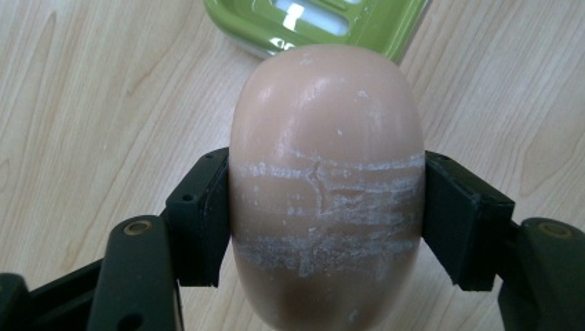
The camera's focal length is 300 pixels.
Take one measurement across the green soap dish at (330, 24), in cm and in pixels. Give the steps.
Real span ≈ 8.3 cm
Edge pixels: (222, 31), (414, 31)
Span in the image = 414 - 222 = 192 px
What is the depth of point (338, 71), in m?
0.072
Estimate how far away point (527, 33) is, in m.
0.153
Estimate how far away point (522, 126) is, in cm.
15.9
